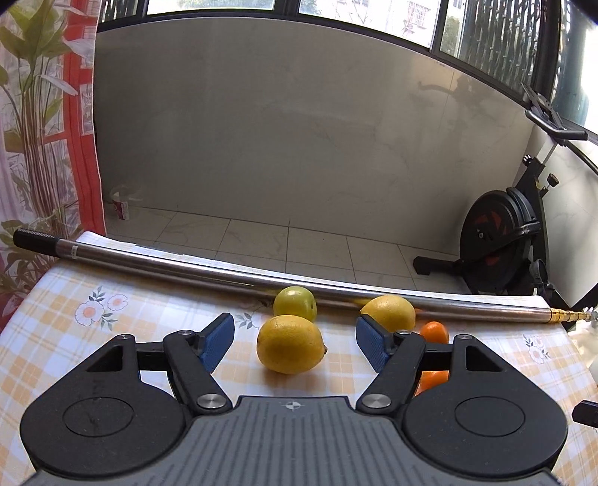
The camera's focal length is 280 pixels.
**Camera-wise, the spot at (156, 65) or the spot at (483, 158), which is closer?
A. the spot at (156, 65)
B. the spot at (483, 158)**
A

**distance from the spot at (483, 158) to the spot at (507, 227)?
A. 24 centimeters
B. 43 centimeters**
B

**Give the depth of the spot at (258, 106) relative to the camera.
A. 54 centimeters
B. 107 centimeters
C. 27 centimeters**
B

